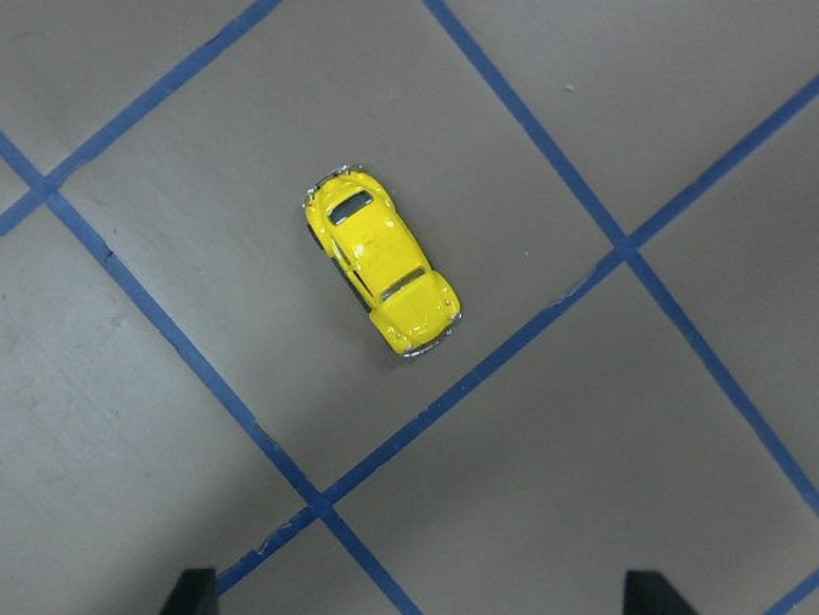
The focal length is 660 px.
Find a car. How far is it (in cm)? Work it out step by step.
Location: (381, 263)
Opposite edges: (326, 177), (436, 340)
Size in pixels = sqrt((436 - 326)**2 + (340 - 177)**2) = 197 px
True size ~ 10.8 cm
Distance from the camera = focal length * true size / size in pixels = 660 * 10.8 / 197 = 36.2 cm
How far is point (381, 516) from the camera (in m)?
0.39
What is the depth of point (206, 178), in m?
0.37
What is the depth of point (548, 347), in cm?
38.7
